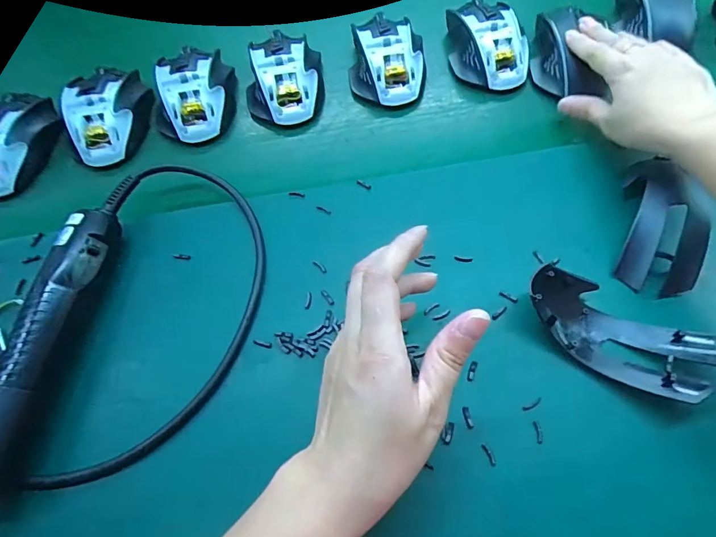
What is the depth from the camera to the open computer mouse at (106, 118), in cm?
41.9
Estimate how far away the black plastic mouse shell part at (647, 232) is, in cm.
32.7
